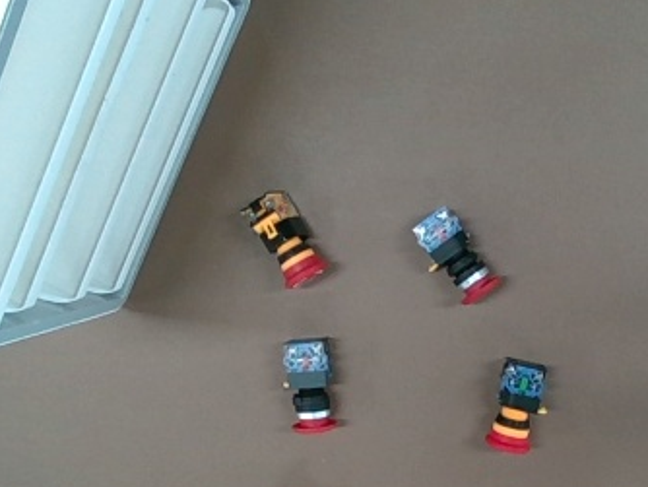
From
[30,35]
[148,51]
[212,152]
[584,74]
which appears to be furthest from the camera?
[212,152]

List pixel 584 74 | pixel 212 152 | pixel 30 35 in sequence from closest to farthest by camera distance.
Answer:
pixel 30 35 → pixel 584 74 → pixel 212 152

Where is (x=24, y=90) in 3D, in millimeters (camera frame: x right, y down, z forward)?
(-151, -76, 417)

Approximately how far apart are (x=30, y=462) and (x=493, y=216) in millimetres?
470

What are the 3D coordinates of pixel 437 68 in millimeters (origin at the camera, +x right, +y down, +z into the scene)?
(94, -141, 627)

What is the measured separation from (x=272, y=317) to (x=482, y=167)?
0.716 feet

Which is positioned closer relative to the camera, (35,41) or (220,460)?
(35,41)

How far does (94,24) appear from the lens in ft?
1.446

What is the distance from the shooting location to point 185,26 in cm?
57.0

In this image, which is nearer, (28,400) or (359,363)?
(359,363)

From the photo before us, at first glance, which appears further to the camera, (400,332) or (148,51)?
(400,332)

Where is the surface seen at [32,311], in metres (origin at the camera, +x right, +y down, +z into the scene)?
(-0.199, 0.048, 0.543)

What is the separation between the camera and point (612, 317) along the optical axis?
609 millimetres

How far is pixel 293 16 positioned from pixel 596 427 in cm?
42.8

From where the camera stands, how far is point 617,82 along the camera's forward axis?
23.76 inches

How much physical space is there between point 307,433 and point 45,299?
231 mm

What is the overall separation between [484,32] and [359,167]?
0.148 metres

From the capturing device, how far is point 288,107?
64.8 centimetres

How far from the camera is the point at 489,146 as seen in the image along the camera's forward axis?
0.622 metres

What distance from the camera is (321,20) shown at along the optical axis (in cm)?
64.1

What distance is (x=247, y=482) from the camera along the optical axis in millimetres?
667

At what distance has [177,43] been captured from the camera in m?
0.572

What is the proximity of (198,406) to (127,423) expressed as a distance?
6.8 cm
